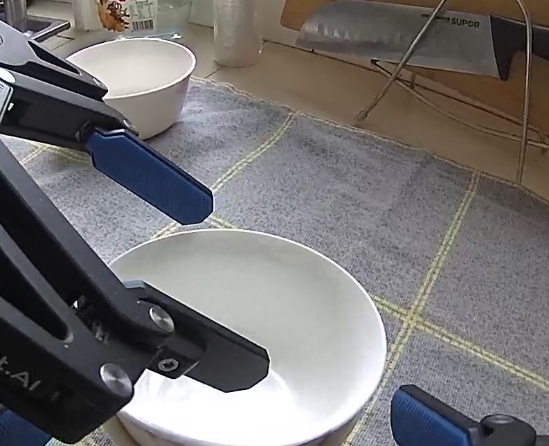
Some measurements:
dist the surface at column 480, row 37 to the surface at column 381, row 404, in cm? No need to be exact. 28 centimetres
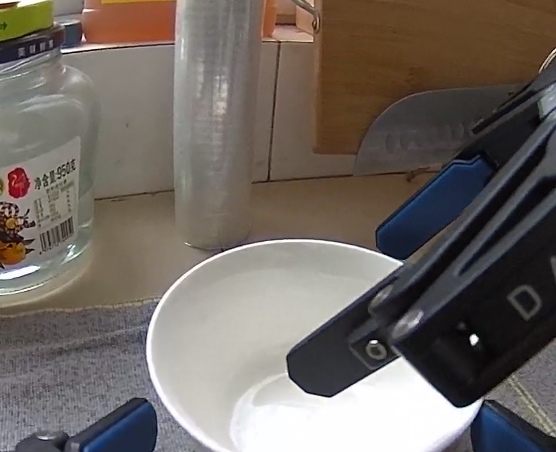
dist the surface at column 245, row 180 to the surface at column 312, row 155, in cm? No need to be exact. 11 centimetres
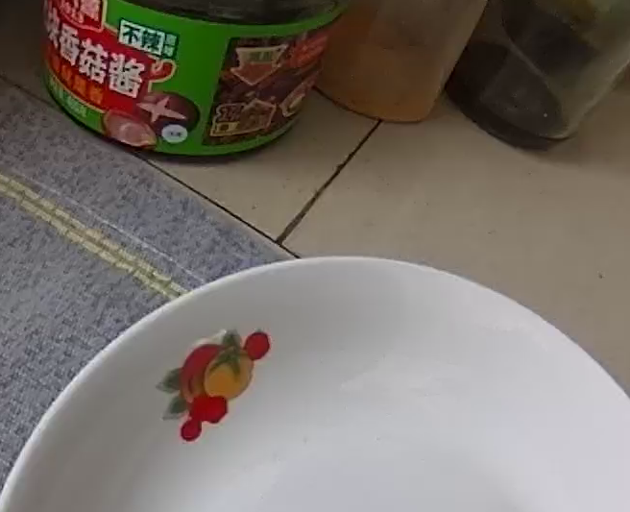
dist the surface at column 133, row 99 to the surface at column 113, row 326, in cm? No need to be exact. 7 centimetres
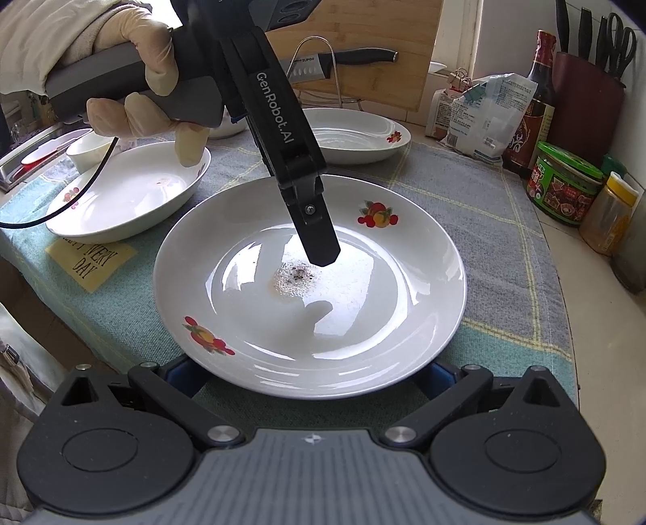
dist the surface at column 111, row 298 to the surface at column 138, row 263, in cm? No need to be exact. 4 centimetres
